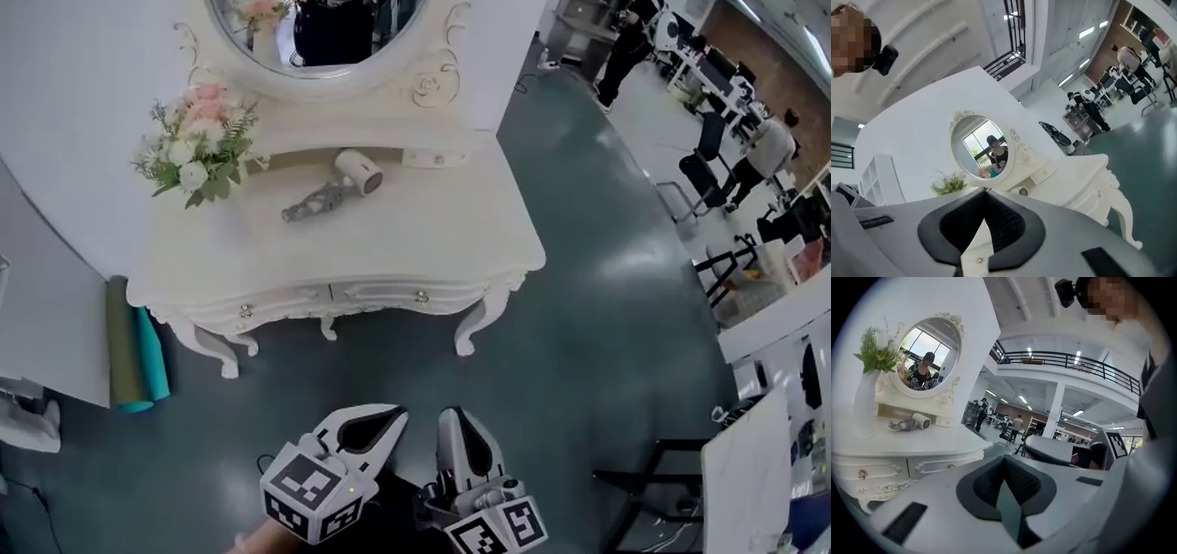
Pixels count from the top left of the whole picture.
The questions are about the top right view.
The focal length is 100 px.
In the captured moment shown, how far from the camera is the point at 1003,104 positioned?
0.88 metres

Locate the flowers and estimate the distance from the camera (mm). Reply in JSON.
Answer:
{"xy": [949, 182], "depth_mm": 435}

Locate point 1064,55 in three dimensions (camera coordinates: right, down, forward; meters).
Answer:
(2.180, -2.752, 2.790)

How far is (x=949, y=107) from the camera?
924 millimetres

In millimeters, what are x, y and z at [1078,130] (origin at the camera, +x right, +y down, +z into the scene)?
(2566, -259, 3335)

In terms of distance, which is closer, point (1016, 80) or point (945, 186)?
point (945, 186)

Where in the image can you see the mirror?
(979, 147)

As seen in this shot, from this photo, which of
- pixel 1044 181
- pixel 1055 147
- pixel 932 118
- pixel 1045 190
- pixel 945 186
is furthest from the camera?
pixel 932 118

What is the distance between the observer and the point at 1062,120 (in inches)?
136.55

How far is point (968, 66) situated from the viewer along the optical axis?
4.05 meters

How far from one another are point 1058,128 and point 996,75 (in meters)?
2.59

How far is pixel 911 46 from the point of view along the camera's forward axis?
6.452 ft

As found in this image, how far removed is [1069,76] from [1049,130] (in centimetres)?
326.5

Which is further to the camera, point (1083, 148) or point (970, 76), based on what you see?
point (1083, 148)

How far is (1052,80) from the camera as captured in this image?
3922mm

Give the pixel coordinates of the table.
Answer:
[1090, 178]

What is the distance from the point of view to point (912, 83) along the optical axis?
3.02 meters

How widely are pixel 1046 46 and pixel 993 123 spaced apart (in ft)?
8.21

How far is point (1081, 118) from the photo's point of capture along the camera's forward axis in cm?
336.2

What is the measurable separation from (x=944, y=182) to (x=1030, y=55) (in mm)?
3242
